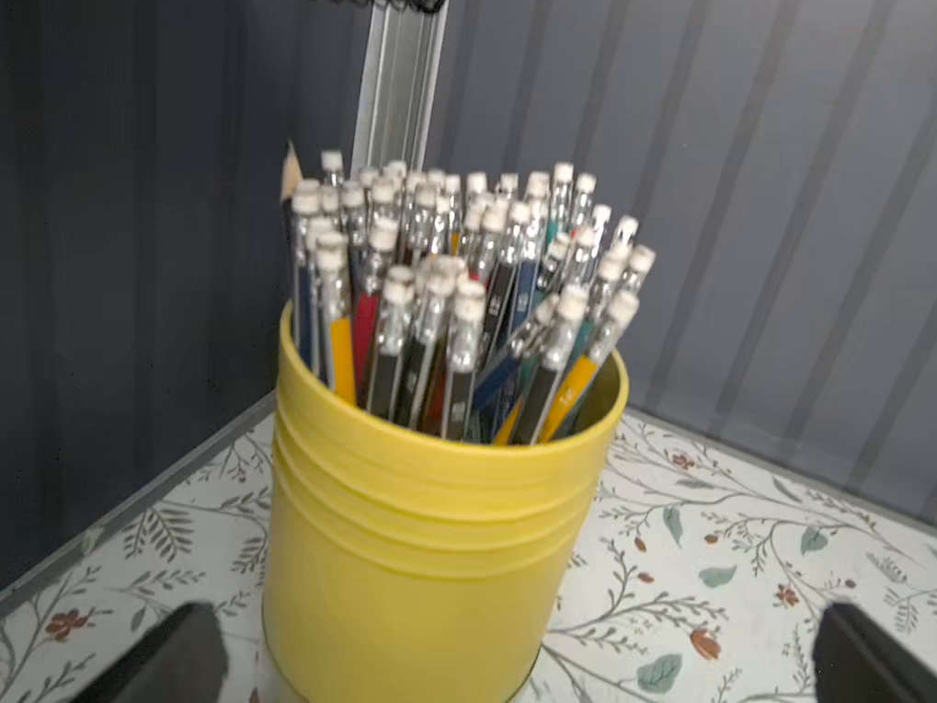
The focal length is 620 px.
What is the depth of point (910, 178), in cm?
43.1
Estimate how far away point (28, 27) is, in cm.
24.4
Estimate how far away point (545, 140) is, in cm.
50.1
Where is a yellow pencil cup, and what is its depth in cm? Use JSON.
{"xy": [419, 530], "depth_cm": 16.6}
